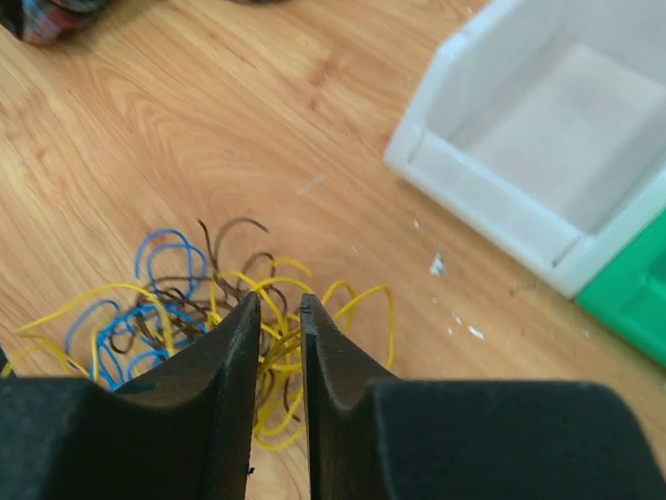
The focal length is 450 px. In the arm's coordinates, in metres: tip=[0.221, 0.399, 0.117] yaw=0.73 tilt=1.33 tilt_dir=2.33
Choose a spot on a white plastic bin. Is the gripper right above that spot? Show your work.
White plastic bin: pixel (574, 111)
Going straight down, the gripper lands at: (316, 369)
Error right in the picture ≈ 0.168 m
Error up in the picture ≈ 0.153 m
Picture right, in the arm's axes = (cos(yaw), sin(yaw)) = (cos(0.73), sin(0.73)) = (0.745, 0.667)
Picture up, in the arm's axes = (-sin(yaw), cos(yaw)) = (-0.667, 0.745)
Move = error right × picture right + error up × picture up = 0.168 × (0.745, 0.667) + 0.153 × (-0.667, 0.745) = (0.023, 0.226) m
New position = tip + move = (0.221, 0.399) + (0.023, 0.226) = (0.244, 0.625) m
Length of the move = √(0.023² + 0.226²) = 0.227 m
Lined up (within 0.02 m)? 0.227 ≥ 0.02, so no
